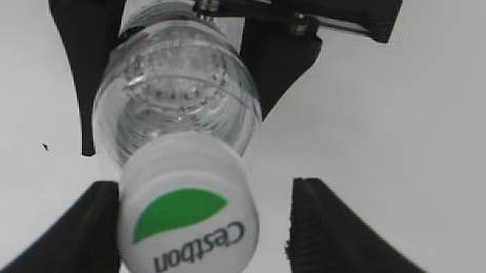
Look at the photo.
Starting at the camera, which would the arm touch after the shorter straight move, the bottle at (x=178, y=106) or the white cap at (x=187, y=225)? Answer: the white cap
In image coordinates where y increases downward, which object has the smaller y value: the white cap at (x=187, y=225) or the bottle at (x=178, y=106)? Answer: the bottle
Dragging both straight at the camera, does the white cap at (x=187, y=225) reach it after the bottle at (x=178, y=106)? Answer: no
